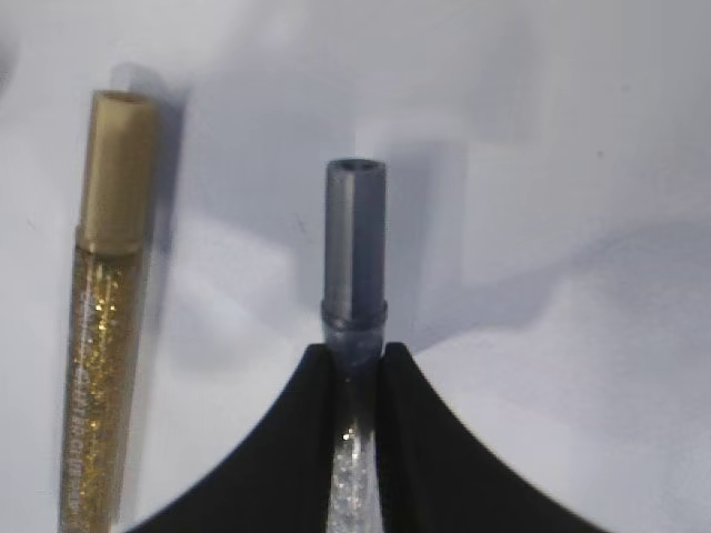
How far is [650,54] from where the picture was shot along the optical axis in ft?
0.346

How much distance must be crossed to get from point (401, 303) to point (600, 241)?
4.6 cm

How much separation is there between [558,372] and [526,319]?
0.65 inches

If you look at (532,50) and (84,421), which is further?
(84,421)

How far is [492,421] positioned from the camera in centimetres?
14.0

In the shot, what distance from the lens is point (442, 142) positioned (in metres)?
0.116

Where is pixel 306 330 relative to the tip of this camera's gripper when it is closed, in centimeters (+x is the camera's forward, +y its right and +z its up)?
(1.6, -1.2, 0.4)

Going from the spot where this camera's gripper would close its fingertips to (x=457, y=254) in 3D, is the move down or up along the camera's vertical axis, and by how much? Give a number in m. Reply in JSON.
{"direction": "up", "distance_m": 0.023}

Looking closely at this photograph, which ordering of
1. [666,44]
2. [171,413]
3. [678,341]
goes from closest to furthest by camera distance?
[666,44] → [678,341] → [171,413]

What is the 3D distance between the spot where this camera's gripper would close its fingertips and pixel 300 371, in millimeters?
21

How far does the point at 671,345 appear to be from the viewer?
127mm

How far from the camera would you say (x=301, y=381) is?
0.321 ft

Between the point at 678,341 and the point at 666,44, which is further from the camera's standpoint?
the point at 678,341

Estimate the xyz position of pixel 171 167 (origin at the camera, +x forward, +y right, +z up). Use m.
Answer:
(0.124, -0.042, 0.018)

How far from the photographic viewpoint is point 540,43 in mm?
107

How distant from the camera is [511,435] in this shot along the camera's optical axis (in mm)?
141

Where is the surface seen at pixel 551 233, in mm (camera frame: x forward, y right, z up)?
(121, 43, 3)

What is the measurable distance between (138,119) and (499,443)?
0.383 ft

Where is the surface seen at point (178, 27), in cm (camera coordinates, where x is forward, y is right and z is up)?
(11.3, -3.7, 4.5)

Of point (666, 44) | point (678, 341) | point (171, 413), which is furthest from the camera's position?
point (171, 413)

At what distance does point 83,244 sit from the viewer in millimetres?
121

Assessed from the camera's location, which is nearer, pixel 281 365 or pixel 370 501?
pixel 370 501

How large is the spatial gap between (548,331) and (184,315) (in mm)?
90

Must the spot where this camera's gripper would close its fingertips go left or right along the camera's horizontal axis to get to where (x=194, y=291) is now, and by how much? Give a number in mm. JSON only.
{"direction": "left", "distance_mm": 40}

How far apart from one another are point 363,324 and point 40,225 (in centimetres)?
8.6

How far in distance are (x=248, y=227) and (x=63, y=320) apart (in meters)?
0.059

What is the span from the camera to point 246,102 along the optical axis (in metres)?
0.117
